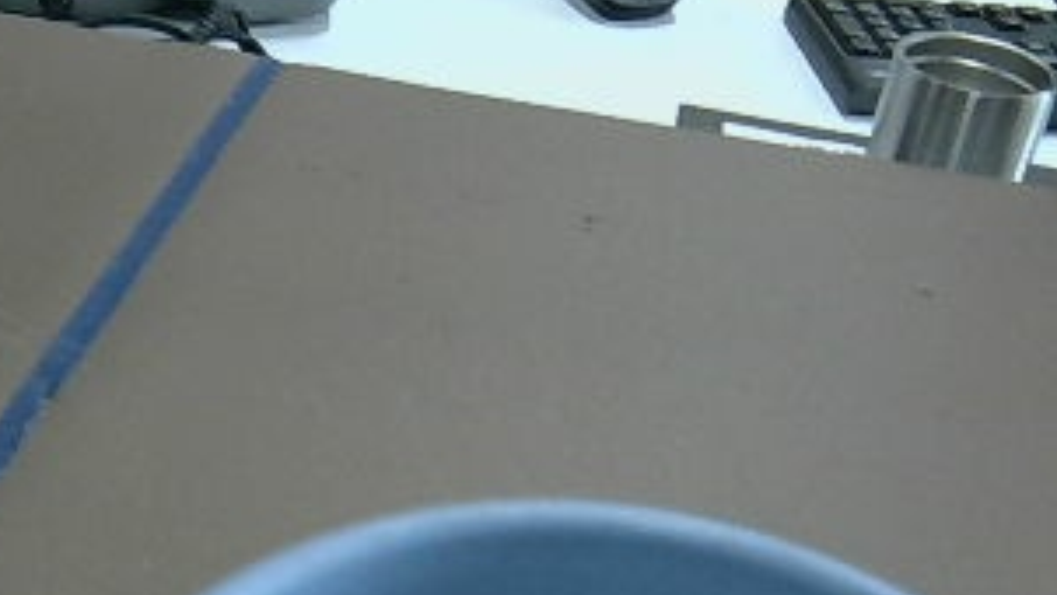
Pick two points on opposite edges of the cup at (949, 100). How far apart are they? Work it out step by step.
Actual size ~ 5.5 cm
Edge pixels: (888, 86), (1045, 122)
Apparent size = sqrt((1045 - 888)**2 + (122 - 86)**2) = 161 px
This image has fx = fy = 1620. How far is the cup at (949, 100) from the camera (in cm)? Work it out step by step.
Depth = focal length * actual size / apparent size = 1620 * 5.5 / 161 = 55.3 cm
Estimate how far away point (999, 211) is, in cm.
52.7
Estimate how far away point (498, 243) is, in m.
0.483
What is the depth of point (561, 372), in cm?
43.0
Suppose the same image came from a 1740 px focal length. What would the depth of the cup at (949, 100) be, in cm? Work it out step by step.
Depth = focal length * actual size / apparent size = 1740 * 5.5 / 161 = 59.4 cm
